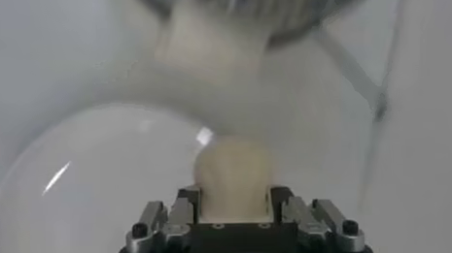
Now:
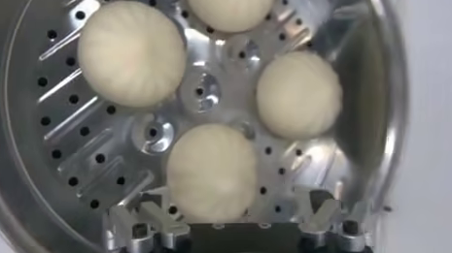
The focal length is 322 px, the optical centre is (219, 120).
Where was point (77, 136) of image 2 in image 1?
out of view
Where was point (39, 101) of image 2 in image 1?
out of view
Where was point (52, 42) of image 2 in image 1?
out of view
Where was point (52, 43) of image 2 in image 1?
out of view
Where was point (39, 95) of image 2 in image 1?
out of view
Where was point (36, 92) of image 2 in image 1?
out of view
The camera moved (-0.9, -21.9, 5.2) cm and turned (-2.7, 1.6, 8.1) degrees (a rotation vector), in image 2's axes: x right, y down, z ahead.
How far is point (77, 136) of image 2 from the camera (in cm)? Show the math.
Same point in image 1: out of view, so can't triangulate
Depth by eye ≈ 23.4 cm
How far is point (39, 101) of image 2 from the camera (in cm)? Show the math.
Same point in image 1: out of view, so can't triangulate
Depth by eye ≈ 22.7 cm
